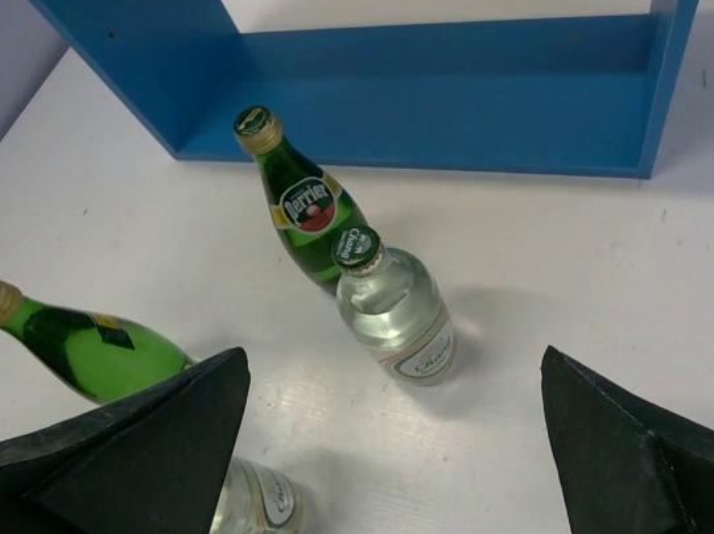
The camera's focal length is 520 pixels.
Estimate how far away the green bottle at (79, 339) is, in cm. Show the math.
Real size: about 5.0 cm
Opposite edges: (65, 383), (88, 312)
Size in the image = sqrt((88 - 65)^2 + (383 - 312)^2) = 75 px
Depth = focal length * real size / size in the image = 520 * 5.0 / 75 = 34.7 cm
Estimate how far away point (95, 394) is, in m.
0.37
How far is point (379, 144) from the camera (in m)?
0.52
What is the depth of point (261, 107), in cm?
31.5
